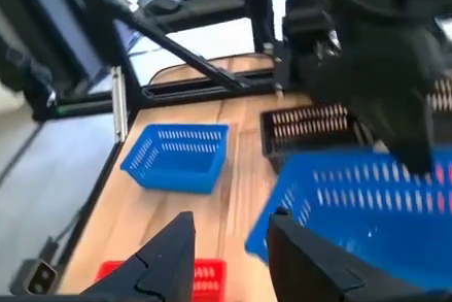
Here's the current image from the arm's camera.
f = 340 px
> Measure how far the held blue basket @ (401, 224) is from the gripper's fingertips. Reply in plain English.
The straight-line distance between the gripper tips and the held blue basket @ (401, 224) is 14.2 inches.
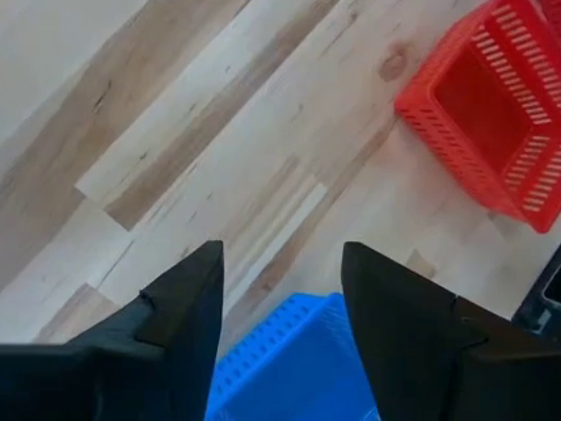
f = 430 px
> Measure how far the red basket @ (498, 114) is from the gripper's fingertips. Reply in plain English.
The straight-line distance between the gripper tips and the red basket @ (498, 114) is 13.3 inches.
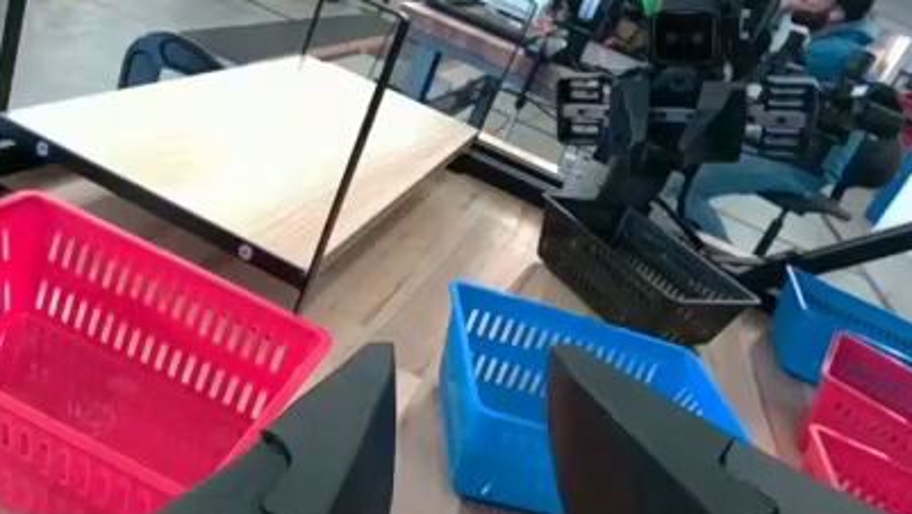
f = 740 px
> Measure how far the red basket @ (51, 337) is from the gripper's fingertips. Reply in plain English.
The straight-line distance between the gripper tips and the red basket is 11.1 inches.
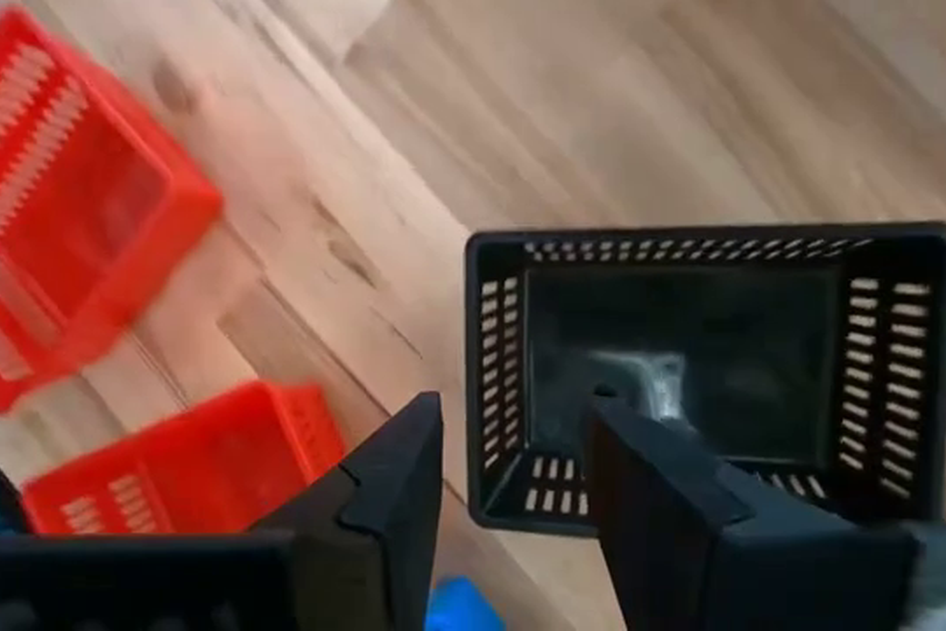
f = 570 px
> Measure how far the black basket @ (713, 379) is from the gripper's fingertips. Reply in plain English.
The straight-line distance between the gripper tips and the black basket @ (713, 379) is 6.5 inches.
